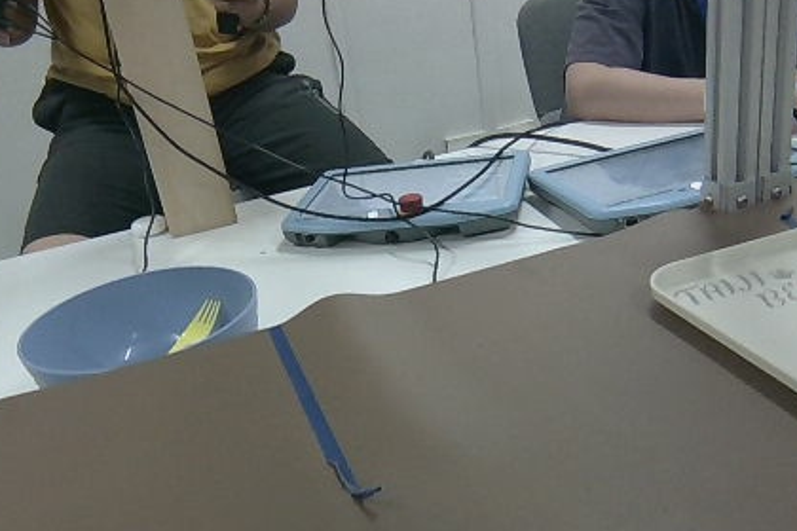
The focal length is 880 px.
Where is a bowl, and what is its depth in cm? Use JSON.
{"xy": [120, 323], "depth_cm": 79.3}
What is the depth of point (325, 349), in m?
0.606
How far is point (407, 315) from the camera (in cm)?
63.5
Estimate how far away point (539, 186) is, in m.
1.083
